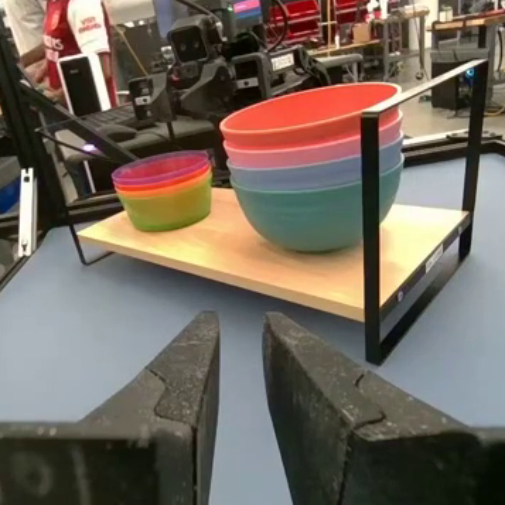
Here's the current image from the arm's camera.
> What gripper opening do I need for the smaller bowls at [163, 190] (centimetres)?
10.7 cm
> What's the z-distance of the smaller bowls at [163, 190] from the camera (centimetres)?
51.4 cm
